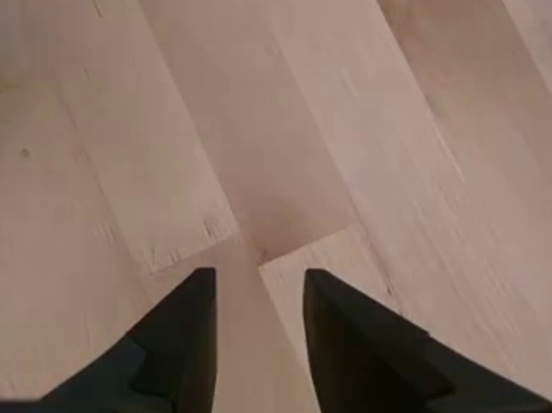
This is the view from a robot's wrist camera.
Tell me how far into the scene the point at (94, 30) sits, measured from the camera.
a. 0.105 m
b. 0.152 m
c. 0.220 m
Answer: c.
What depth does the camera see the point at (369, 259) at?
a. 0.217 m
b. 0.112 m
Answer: a.
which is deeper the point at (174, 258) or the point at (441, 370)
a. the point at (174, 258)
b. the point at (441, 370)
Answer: a.
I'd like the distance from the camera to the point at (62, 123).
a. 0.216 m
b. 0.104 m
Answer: a.
